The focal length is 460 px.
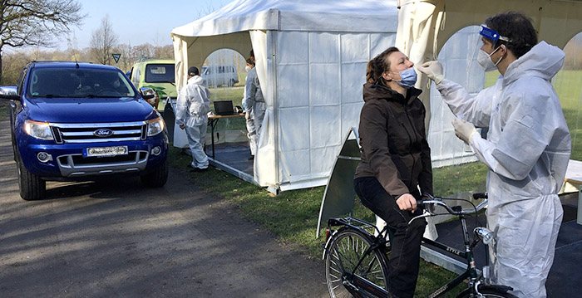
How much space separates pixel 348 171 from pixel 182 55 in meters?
6.05

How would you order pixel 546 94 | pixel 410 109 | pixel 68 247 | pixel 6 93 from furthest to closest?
pixel 6 93, pixel 68 247, pixel 410 109, pixel 546 94

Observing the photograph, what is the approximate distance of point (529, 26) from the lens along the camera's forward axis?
2.47m

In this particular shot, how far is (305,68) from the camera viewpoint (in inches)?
276

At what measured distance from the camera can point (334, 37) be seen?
7.11 meters

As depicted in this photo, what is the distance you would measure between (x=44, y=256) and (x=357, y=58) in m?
5.15

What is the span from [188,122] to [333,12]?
11.3 ft

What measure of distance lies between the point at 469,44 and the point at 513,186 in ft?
15.1

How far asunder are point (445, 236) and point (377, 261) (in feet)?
7.26

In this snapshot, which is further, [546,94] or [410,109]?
[410,109]

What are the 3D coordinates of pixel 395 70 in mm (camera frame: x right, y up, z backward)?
(666, 504, -2965)

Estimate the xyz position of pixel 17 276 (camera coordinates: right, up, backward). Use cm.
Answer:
(-256, -120, -436)

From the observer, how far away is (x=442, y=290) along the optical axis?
2941mm

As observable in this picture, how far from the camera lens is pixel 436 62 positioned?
129 inches

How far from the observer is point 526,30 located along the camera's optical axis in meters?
2.45

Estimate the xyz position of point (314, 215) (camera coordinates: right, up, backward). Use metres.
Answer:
(0.31, -0.86, -6.02)

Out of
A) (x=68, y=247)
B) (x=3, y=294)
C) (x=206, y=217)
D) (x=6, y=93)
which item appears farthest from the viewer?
(x=6, y=93)

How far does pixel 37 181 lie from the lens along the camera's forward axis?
6609 mm

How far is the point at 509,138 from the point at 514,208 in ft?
1.36

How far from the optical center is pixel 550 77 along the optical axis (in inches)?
94.2

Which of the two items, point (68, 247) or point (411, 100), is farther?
point (68, 247)

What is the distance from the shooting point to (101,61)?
3534 centimetres

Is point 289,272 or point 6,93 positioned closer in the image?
point 289,272
